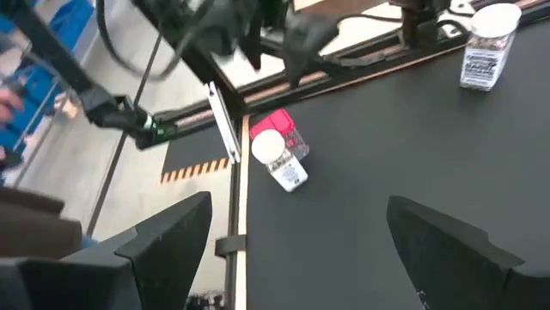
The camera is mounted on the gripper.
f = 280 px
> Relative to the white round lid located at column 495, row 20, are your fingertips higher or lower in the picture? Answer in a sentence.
The fingertips are lower in the picture.
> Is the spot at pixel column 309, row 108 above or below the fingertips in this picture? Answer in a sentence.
In the picture, the spot at pixel column 309, row 108 is above the fingertips.
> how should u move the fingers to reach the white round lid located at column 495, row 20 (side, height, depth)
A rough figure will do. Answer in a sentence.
I'd say 25 cm to the right, 9 cm up and 27 cm forward.
